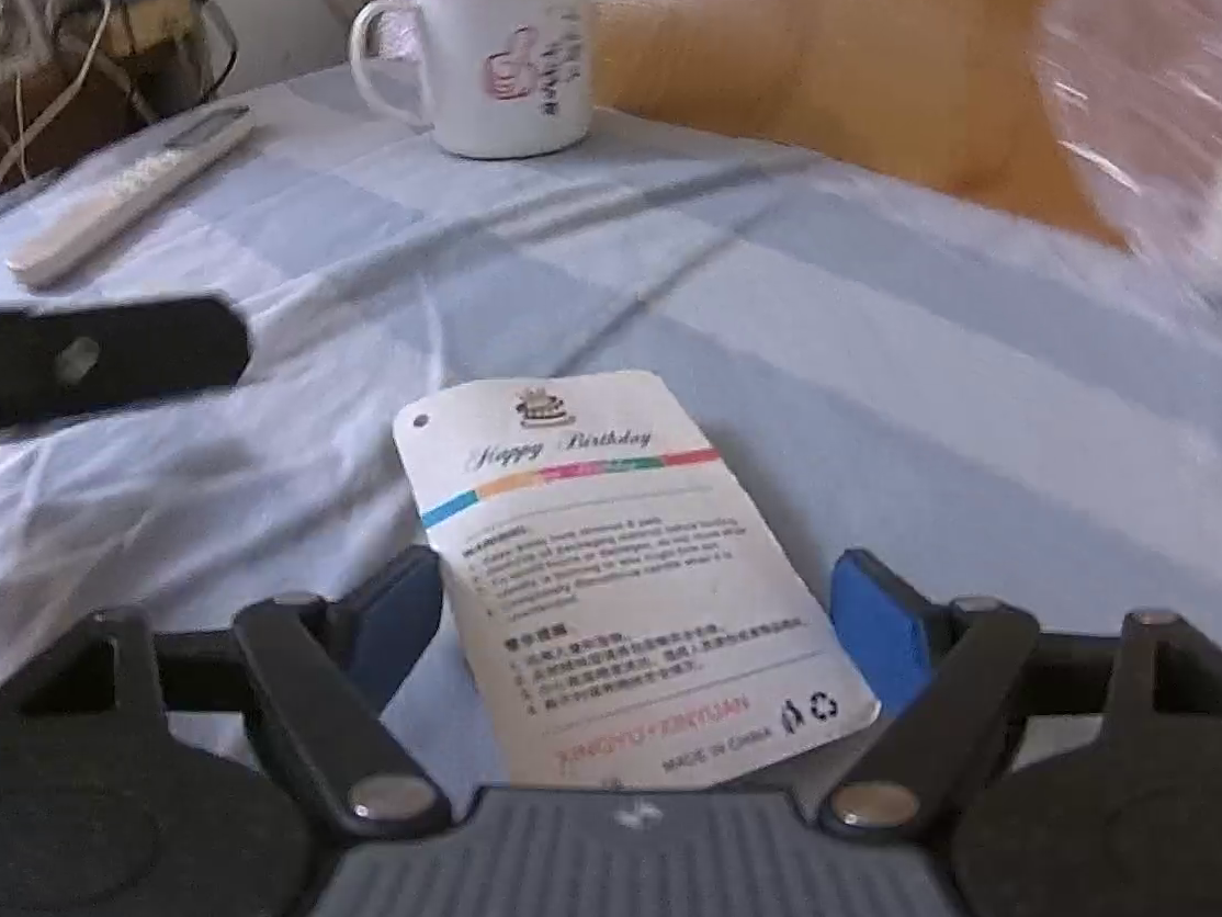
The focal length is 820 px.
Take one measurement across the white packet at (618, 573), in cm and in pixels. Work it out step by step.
Real size ~ 6.2 cm
Edges: (458, 631), (763, 521)
Size in the image = sqrt((763 - 458)**2 + (631 - 521)**2) = 324 px
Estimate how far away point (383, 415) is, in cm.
21.8
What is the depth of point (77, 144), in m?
0.528
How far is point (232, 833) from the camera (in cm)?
4.8
